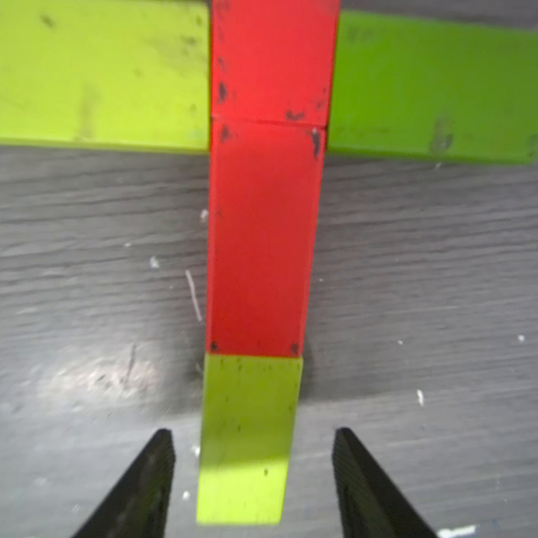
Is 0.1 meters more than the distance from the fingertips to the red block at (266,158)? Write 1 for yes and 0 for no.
1
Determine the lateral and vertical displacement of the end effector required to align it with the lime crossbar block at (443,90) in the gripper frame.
0.047 meters right, then 0.092 meters up
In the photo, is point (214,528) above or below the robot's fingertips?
below
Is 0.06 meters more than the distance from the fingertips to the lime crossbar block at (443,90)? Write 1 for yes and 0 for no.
0
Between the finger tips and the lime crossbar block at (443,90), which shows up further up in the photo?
the lime crossbar block at (443,90)
